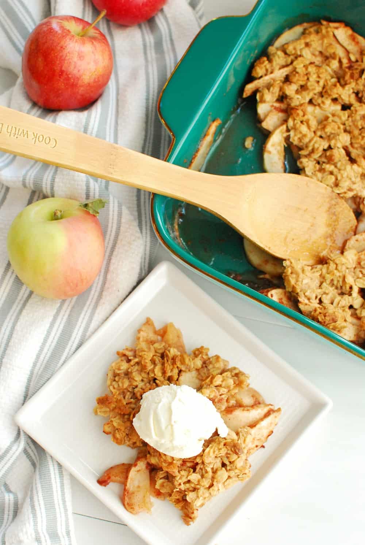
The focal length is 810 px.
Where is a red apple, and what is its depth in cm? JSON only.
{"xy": [57, 247], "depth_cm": 56.2}
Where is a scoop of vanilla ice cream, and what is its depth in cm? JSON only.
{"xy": [177, 420], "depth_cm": 55.3}
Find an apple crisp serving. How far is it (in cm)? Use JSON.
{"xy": [216, 450], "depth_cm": 56.7}
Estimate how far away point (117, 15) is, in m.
0.619
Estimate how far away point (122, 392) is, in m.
0.590
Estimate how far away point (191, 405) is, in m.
0.558
